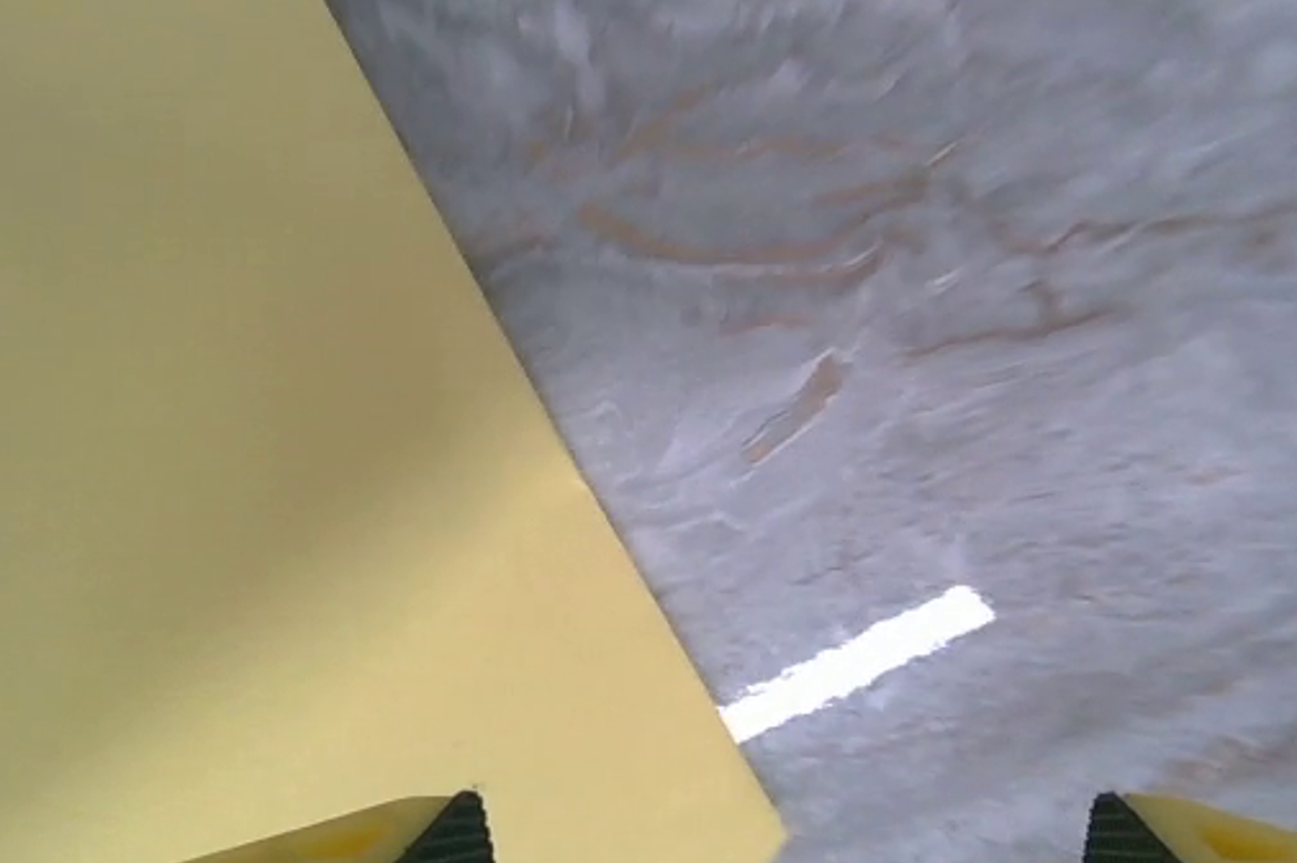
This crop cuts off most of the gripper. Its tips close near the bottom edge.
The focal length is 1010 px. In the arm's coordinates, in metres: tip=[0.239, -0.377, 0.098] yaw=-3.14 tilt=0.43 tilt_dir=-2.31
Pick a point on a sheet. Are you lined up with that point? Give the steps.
Sheet: pixel (196, 496)
Going straight down, the gripper lands at: (640, 609)
Offset right in the picture ~ -0.068 m
Offset up in the picture ~ 0.023 m
Picture right, in the arm's axes = (cos(yaw), sin(yaw)) = (cos(-3.14), sin(-3.14)) = (-1.000, -0.002)
Picture up, in the arm's axes = (-sin(yaw), cos(yaw)) = (0.002, -1.000)
Move = offset right * picture right + offset up * picture up = -0.068 * (-1.000, -0.002) + 0.023 * (0.002, -1.000) = (0.068, -0.023) m
Goal = tip + move = (0.239, -0.377) + (0.068, -0.023) = (0.307, -0.400) m
Length of the move = sqrt(0.068**2 + (-0.023)**2) = 0.072 m
Lined up (within 0.02 m)? 0.072 >= 0.02, so no
